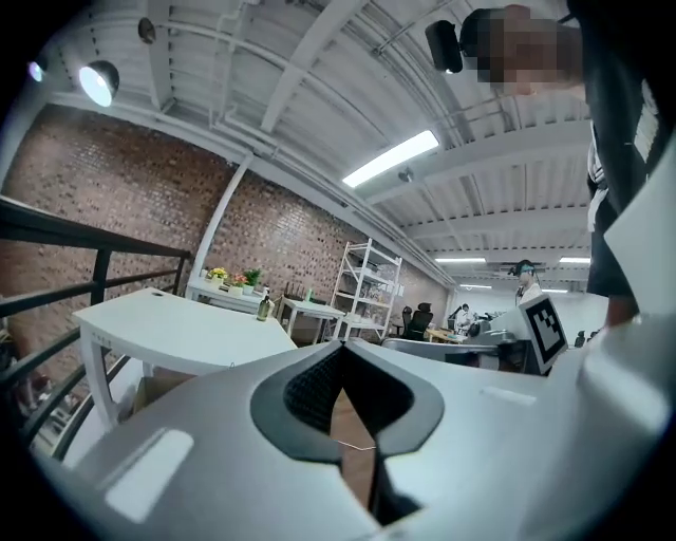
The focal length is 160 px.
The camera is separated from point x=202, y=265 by 4.9 feet.
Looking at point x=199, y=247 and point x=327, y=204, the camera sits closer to point x=199, y=247.
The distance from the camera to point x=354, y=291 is 10.1 feet.
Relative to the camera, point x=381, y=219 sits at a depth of 9.6 feet.
